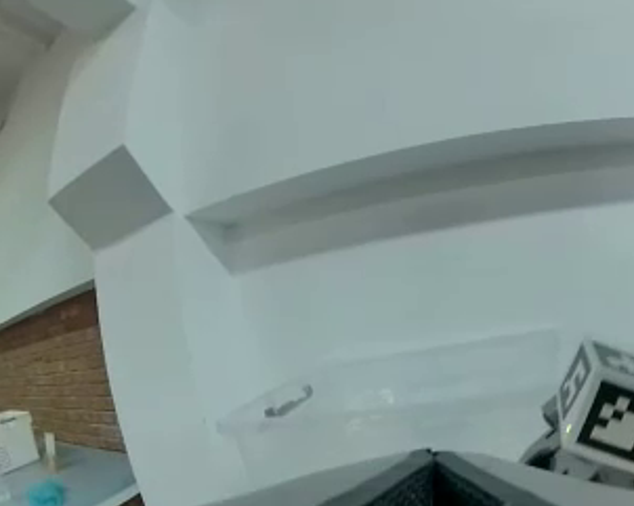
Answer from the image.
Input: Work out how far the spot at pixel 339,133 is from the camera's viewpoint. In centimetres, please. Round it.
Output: 68 centimetres
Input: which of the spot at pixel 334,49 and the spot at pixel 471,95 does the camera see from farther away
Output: The spot at pixel 334,49
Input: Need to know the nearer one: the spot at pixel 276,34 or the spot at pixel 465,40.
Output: The spot at pixel 465,40
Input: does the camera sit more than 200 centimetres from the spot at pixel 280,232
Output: No
